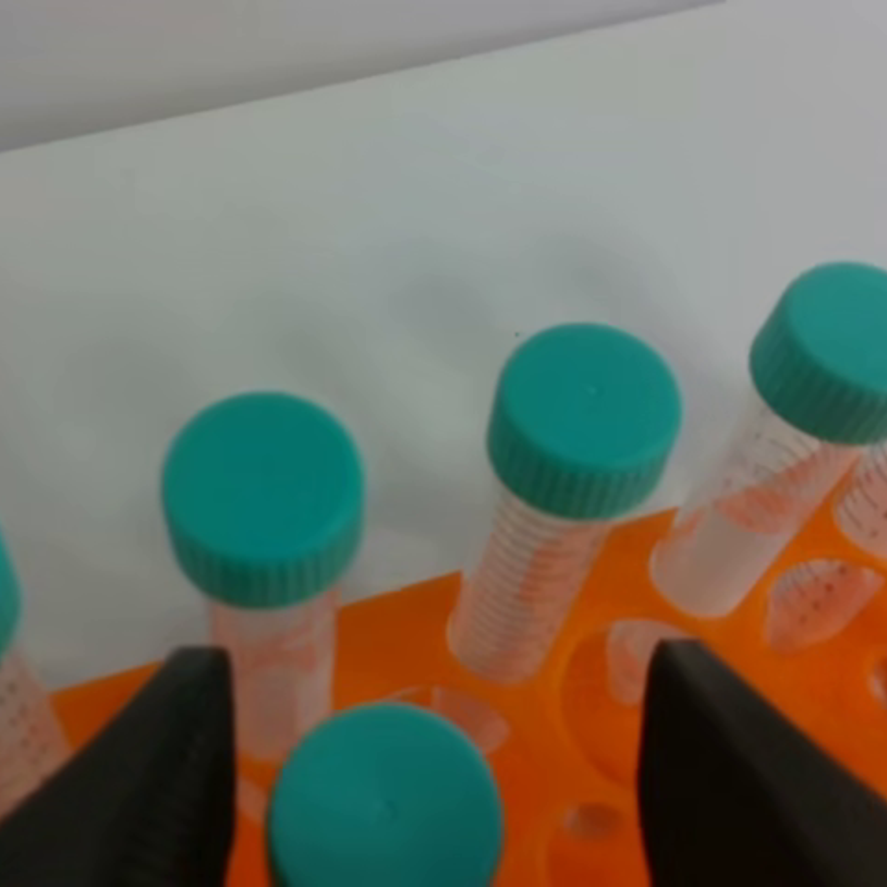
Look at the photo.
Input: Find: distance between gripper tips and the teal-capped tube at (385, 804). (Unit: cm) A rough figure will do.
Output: About 3 centimetres.
